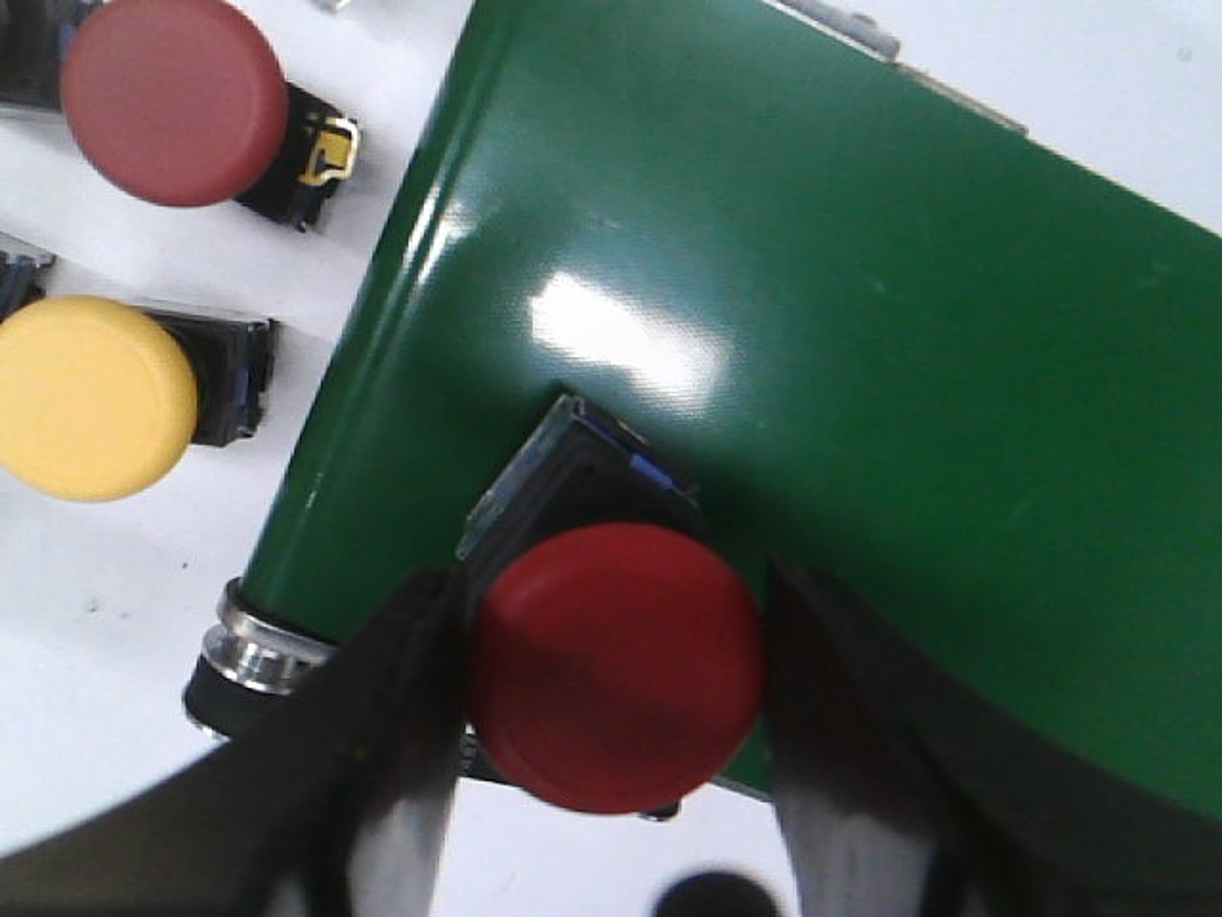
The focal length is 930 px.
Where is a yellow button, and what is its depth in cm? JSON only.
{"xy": [100, 402], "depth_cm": 17.1}
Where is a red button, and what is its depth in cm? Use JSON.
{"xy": [617, 644], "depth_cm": 12.0}
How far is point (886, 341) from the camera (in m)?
0.194
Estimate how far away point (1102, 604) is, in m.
0.209
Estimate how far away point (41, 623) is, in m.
0.250
